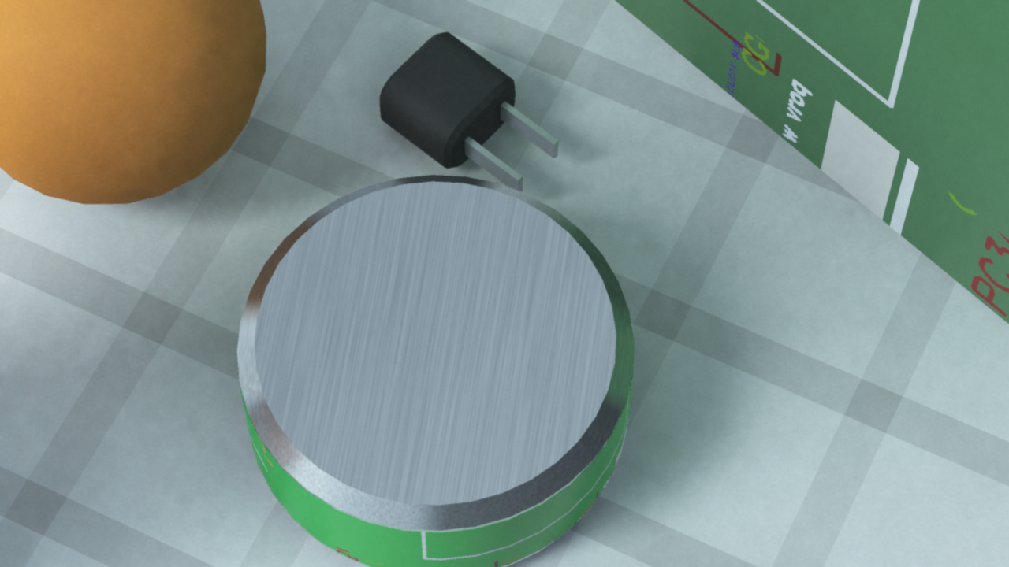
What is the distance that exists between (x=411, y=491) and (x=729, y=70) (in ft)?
0.462

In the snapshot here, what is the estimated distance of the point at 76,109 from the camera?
583 millimetres

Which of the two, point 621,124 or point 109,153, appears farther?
point 621,124

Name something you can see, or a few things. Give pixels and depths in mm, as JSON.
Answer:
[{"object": "charger", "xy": [456, 107], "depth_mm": 626}]

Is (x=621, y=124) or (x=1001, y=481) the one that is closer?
(x=1001, y=481)

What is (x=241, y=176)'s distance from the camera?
0.638 metres

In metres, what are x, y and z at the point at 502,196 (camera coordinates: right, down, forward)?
(0.000, -0.019, 0.595)

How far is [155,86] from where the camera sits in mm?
584

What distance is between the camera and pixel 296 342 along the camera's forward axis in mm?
578

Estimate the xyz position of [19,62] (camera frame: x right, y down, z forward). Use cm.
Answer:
(-10.4, -4.7, 58.2)

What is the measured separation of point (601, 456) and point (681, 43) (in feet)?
0.396

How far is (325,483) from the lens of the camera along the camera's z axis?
0.565 meters

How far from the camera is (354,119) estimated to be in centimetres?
64.5

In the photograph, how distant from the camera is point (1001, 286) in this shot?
2.001ft

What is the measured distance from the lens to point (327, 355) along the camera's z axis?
1.893 feet

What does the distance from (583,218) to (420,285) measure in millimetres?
62

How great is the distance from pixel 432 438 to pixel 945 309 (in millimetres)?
130

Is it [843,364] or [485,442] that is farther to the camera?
[843,364]
